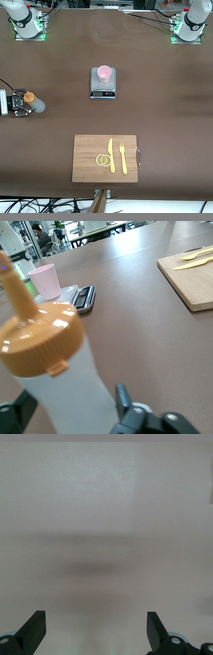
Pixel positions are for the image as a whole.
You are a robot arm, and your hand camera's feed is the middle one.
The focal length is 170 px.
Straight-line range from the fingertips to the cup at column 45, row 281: 35.4 centimetres.
